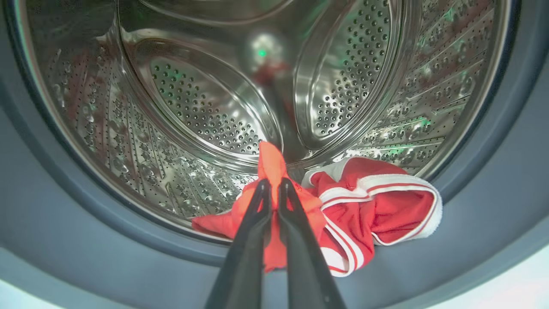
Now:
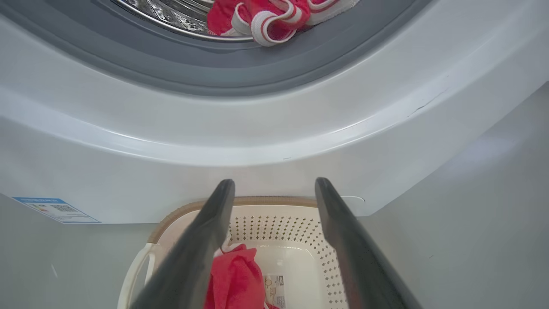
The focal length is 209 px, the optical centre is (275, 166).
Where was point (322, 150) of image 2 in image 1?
out of view
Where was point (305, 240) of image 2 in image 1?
out of view
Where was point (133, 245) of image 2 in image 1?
out of view
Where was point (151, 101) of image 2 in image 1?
out of view
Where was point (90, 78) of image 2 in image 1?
out of view
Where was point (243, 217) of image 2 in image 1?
out of view
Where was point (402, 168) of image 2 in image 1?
out of view
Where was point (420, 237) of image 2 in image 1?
out of view
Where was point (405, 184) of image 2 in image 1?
out of view
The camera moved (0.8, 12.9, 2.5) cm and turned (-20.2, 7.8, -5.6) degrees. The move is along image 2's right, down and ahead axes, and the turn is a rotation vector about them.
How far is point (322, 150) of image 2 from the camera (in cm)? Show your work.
Match in image 1: out of view, so can't triangulate
Depth ≈ 24.1 cm
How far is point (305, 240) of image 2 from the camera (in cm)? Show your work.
Match in image 1: out of view, so can't triangulate
Depth ≈ 40.9 cm
